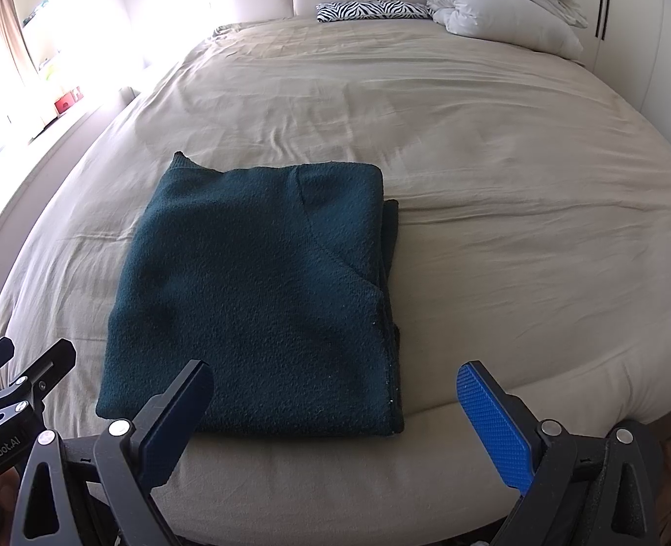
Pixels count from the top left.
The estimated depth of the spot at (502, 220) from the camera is 26.3 cm.
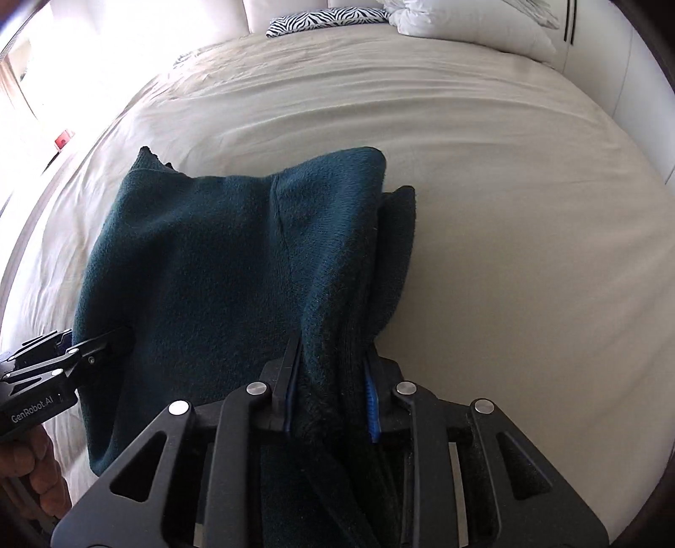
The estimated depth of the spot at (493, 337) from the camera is 11.6 cm.
